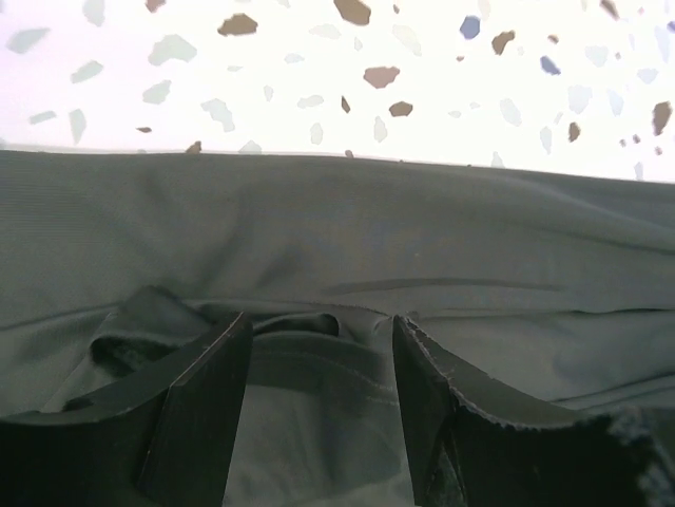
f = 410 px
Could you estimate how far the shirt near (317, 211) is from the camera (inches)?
8.2
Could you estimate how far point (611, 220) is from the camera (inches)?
9.3
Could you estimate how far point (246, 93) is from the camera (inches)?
8.0
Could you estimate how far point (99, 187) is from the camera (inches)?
7.1
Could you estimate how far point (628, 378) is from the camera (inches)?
9.9
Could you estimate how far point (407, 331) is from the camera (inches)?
4.9
